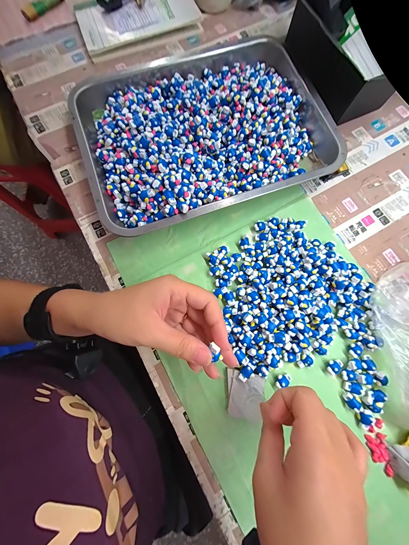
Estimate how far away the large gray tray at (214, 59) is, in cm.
29.4
